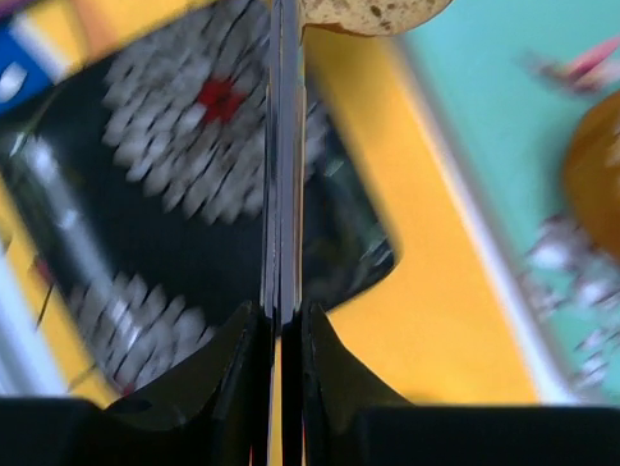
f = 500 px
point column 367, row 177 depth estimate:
29.3 cm
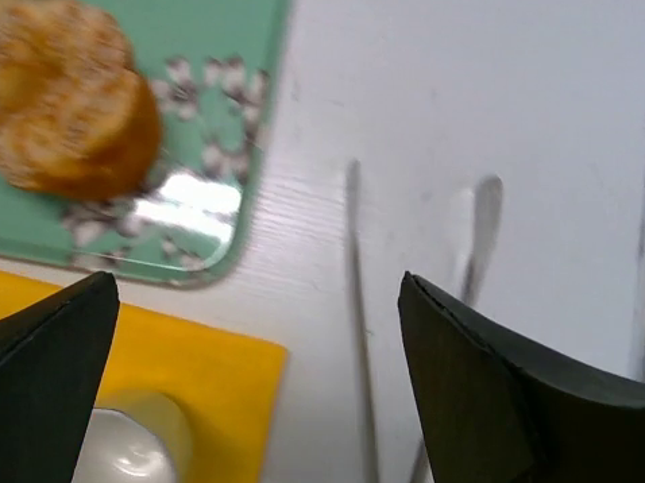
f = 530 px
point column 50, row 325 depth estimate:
10.3 cm
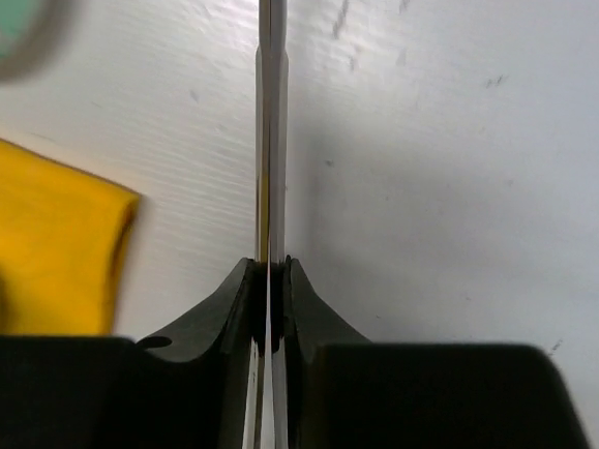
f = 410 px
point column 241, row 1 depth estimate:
14.9 cm
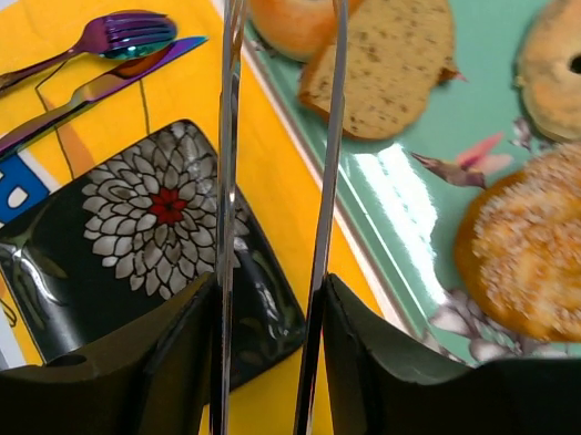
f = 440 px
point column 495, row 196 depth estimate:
25.5 cm
